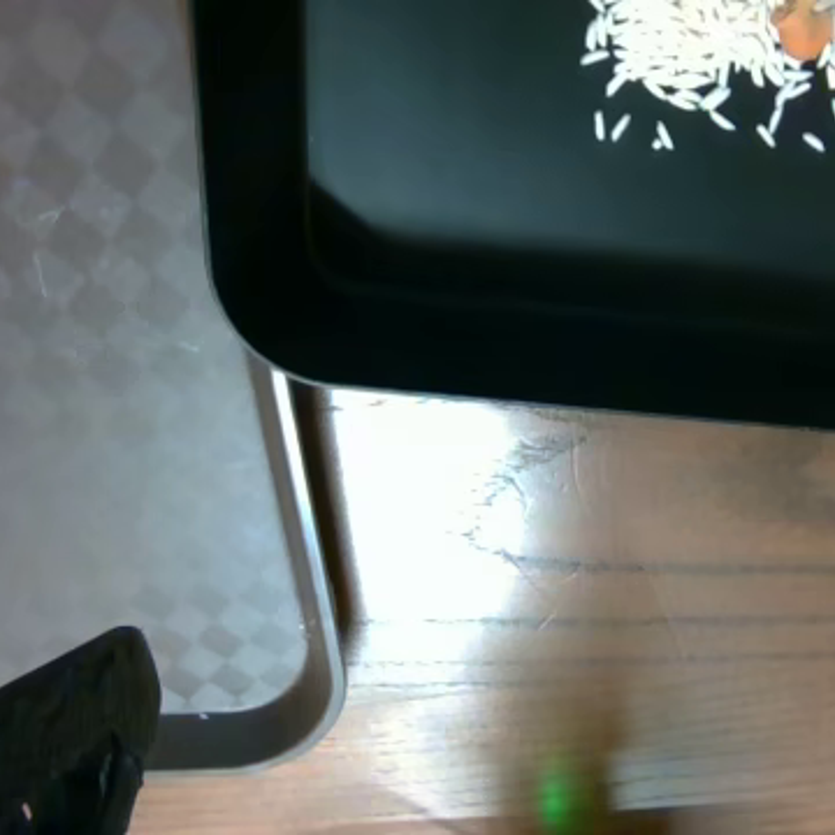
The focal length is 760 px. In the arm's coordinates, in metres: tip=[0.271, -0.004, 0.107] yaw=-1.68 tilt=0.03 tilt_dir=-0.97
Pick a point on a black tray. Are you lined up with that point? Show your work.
Black tray: pixel (465, 253)
Where the gripper would land: (507, 423)
Error right in the picture ≈ -0.010 m
Error up in the picture ≈ 0.031 m
Picture right, in the arm's axes = (cos(yaw), sin(yaw)) = (cos(-1.68), sin(-1.68)) = (-0.109, -0.994)
Picture up, in the arm's axes = (-sin(yaw), cos(yaw)) = (0.994, -0.109)
Move = error right · picture right + error up · picture up = -0.010 · (-0.109, -0.994) + 0.031 · (0.994, -0.109) = (0.032, 0.007) m
Goal = tip + move = (0.271, -0.004) + (0.032, 0.007) = (0.303, 0.003) m
Length of the move = √(0.032² + 0.007²) = 0.033 m
Lined up (within 0.02 m)? 0.033 ≥ 0.02, so no
